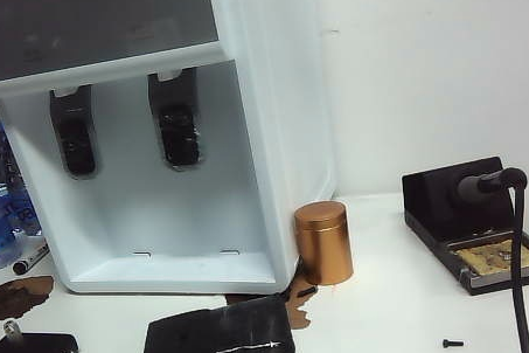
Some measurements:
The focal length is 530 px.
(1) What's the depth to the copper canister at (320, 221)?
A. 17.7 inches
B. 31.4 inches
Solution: A
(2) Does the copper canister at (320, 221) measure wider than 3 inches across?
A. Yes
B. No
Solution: B
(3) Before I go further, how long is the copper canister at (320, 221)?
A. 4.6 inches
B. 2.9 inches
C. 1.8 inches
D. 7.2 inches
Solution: B
